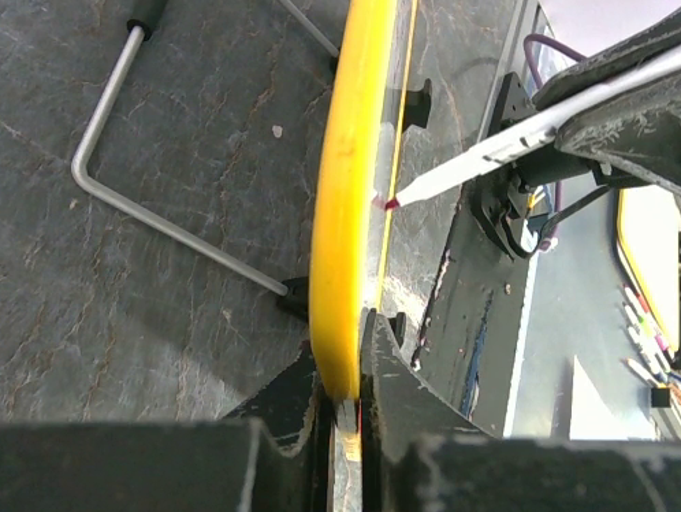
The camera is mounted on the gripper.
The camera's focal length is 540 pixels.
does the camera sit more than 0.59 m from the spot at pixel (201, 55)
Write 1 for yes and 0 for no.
0
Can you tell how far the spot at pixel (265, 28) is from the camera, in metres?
The camera is 0.278 m from the spot at pixel (265, 28).
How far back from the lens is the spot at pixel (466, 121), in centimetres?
Close to 44.5 cm.
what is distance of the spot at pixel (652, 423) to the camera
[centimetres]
72.1 cm or so.
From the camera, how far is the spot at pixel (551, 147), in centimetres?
The camera is 44.1 cm from the spot at pixel (551, 147).
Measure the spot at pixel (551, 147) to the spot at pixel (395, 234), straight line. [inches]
Estimated: 7.6 in.
